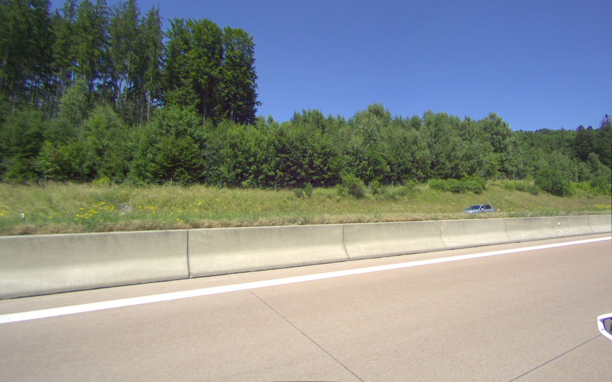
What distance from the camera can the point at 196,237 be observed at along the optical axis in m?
5.79

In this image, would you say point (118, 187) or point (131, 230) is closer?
point (131, 230)

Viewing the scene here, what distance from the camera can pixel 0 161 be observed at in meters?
28.4

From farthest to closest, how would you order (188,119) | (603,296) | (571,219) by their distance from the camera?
(188,119) > (571,219) > (603,296)

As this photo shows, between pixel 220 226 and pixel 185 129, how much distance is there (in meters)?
39.5

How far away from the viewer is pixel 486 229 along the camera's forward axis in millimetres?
10578

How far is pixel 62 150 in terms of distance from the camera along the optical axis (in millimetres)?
31069

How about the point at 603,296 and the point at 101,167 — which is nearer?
the point at 603,296

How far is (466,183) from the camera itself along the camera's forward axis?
2151 inches

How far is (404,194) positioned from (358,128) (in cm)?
1433

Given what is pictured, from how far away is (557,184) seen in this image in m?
73.9

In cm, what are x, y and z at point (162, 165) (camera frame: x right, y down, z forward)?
(-1624, -297, 3500)

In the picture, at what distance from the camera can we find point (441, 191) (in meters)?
49.0

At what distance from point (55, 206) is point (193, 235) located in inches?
901

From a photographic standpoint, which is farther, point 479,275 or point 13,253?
point 479,275

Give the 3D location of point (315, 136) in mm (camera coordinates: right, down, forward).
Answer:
(1006, -8231, 47184)

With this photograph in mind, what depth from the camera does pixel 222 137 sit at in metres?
41.9

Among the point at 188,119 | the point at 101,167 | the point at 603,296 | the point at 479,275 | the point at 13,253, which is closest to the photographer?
the point at 13,253

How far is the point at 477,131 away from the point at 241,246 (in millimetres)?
83274

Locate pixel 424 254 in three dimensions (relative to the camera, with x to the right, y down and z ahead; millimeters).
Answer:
(2985, 1508, 8093)

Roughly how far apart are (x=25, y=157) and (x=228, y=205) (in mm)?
19775

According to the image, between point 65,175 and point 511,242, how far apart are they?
37.9 meters

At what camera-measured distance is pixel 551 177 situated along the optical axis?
72060mm
